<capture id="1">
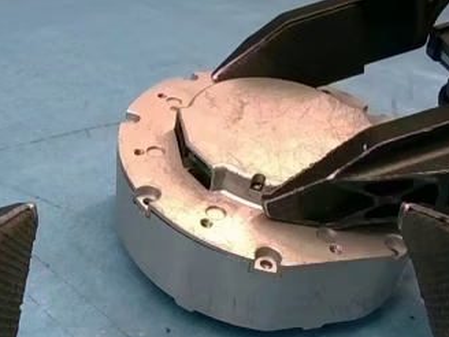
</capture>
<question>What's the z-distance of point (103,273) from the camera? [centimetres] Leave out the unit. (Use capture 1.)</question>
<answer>15.8</answer>
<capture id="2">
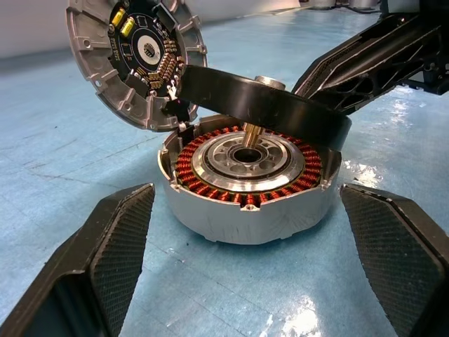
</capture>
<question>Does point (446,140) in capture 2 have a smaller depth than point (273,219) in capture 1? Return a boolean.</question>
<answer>false</answer>
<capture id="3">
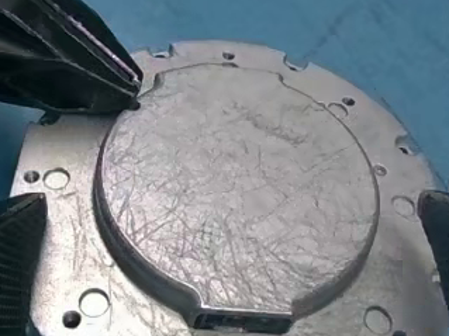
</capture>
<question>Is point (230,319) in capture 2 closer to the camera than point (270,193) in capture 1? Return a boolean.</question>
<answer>true</answer>
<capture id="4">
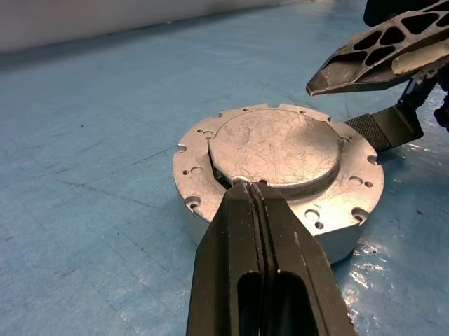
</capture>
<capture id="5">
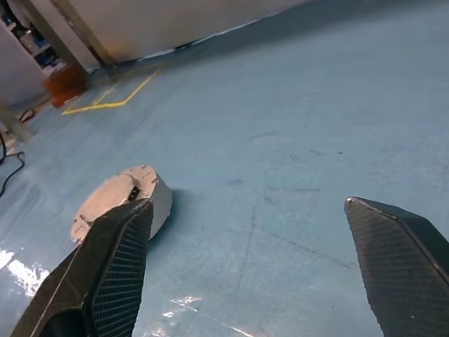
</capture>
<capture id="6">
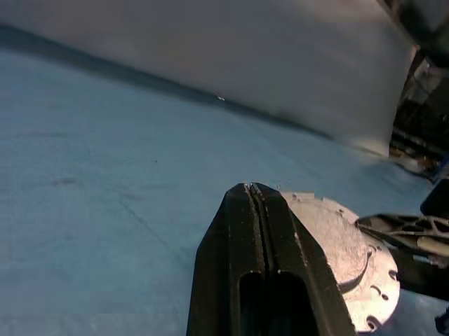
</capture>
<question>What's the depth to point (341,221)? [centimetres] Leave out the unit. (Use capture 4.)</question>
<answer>10.6</answer>
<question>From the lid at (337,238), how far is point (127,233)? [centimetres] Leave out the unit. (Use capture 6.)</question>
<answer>12.0</answer>
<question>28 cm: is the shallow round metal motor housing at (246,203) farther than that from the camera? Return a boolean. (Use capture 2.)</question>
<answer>false</answer>
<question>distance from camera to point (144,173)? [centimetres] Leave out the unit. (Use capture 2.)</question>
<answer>18.6</answer>
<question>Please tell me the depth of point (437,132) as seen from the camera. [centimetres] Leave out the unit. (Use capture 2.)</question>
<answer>22.1</answer>
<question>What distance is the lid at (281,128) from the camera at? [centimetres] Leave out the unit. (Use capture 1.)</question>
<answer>15.8</answer>
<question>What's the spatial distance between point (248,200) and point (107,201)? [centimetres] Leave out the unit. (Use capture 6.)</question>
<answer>13.7</answer>
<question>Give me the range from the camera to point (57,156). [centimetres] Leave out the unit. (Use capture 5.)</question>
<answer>61.4</answer>
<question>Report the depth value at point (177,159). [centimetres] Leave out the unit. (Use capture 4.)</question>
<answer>13.4</answer>
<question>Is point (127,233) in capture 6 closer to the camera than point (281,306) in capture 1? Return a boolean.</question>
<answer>false</answer>
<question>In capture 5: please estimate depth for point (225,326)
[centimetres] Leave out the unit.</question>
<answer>19.7</answer>
